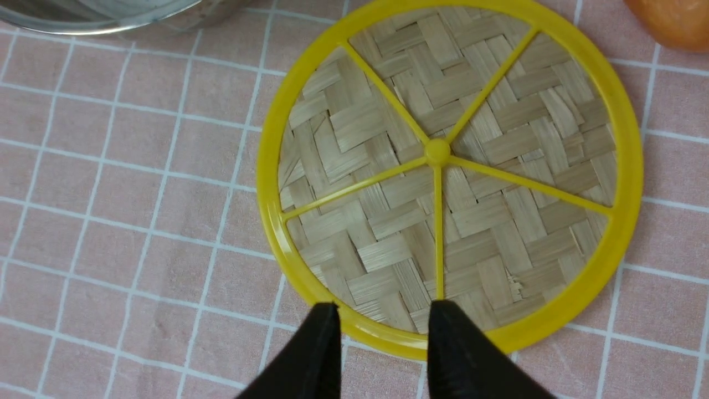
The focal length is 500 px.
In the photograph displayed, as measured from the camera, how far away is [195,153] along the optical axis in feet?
1.093

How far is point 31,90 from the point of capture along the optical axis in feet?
1.174

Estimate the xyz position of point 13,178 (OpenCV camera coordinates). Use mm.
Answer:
(-245, -21, 350)

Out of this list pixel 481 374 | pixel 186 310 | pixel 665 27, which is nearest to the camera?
pixel 481 374

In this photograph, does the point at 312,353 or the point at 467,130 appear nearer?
the point at 312,353

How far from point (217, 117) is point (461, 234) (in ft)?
0.585

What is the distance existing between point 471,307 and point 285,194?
0.126 metres

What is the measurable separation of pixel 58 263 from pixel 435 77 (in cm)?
27.2

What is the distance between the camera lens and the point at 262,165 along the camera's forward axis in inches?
12.21

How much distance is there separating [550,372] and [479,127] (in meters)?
0.143

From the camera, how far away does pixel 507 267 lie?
0.889 feet

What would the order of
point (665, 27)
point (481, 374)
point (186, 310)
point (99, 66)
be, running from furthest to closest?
1. point (99, 66)
2. point (186, 310)
3. point (665, 27)
4. point (481, 374)

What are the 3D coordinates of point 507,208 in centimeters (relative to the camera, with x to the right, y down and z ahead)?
(7.7, 0.0, 27.2)

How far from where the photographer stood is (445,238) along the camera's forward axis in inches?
10.81

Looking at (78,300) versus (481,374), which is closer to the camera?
(481,374)

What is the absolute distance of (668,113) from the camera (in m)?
0.294

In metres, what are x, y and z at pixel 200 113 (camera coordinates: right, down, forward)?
(-0.110, -0.064, 0.337)

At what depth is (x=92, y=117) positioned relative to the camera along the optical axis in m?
0.348

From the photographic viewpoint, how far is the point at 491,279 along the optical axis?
0.271 m

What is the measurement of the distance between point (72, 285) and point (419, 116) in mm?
251

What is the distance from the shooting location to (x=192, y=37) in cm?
34.6

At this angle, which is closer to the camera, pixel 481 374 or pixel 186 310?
pixel 481 374

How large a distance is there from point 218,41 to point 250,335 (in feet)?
0.644
